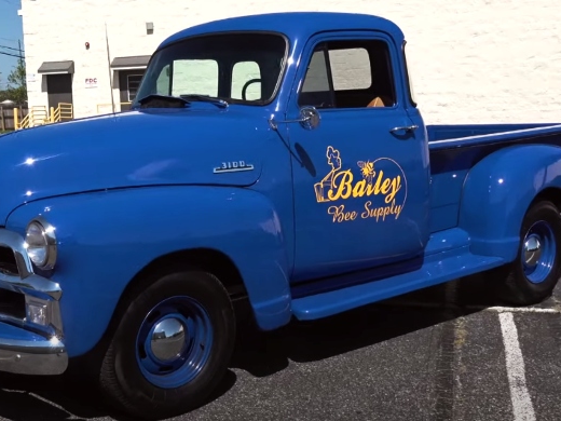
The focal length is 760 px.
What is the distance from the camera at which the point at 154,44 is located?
997 inches

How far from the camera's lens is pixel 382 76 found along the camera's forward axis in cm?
491

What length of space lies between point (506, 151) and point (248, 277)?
255 cm

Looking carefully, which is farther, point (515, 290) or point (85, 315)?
point (515, 290)

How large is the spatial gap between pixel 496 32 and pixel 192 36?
1891 cm

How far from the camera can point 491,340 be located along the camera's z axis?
4.87m

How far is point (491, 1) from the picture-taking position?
22005mm

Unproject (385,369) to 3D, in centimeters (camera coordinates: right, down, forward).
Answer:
(60, 91, 436)

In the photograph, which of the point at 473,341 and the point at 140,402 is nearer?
the point at 140,402

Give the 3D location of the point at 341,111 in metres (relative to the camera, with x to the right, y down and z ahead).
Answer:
(0.36, -0.58, 4.49)

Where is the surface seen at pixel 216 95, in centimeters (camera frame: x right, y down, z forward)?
(-39, -69, 455)

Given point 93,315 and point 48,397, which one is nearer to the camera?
point 93,315

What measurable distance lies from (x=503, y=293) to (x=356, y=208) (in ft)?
5.65

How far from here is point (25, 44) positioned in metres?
26.9

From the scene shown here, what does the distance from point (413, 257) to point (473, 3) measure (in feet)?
62.1

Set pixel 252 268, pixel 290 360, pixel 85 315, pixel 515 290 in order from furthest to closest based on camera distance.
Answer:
pixel 515 290 > pixel 290 360 > pixel 252 268 > pixel 85 315

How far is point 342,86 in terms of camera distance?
16.2ft

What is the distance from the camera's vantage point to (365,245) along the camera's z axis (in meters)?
4.55

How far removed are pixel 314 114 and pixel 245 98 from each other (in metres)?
0.46

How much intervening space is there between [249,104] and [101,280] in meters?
1.51

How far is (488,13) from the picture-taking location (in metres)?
22.1

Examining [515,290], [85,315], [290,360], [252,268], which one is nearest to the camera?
[85,315]

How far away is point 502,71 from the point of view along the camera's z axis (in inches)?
878
